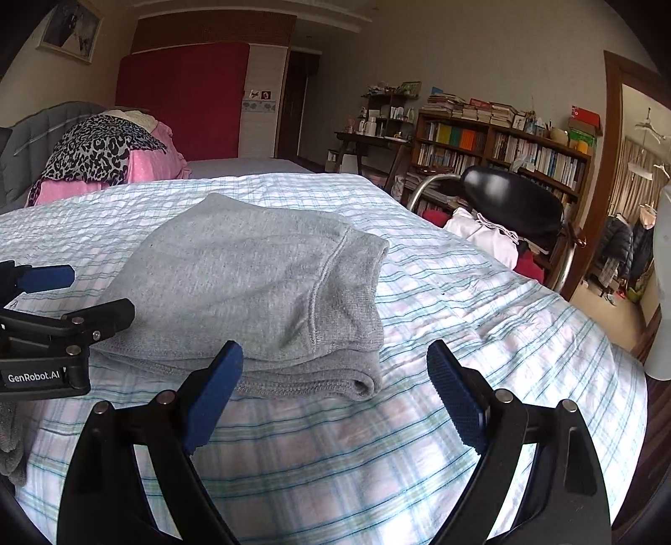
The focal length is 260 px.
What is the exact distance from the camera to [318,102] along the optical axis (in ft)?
14.010

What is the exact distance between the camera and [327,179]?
2.142 feet

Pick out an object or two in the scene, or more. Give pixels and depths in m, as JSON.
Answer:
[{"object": "plaid bedsheet", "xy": [482, 302], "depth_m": 0.262}, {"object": "black chair", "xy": [516, 201], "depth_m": 0.752}, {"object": "grey pants", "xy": [252, 277], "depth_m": 0.207}]

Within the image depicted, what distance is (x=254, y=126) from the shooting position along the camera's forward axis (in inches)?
124.44

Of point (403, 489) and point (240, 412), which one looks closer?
point (403, 489)

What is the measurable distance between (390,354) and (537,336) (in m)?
0.161

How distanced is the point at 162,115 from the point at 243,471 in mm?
3681

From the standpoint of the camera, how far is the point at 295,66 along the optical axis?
161.63 inches

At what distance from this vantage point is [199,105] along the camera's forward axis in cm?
242.3

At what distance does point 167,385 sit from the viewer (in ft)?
0.462

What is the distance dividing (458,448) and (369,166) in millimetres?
3541

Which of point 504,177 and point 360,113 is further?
point 360,113

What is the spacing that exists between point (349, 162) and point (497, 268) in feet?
10.853

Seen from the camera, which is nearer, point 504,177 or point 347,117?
point 504,177

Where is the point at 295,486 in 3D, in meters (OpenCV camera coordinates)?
(-0.018, 0.104, 0.093)

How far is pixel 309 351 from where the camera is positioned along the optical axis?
0.489 feet

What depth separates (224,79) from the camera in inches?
93.78

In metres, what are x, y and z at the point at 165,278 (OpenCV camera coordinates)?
(-0.137, 0.003, 0.180)
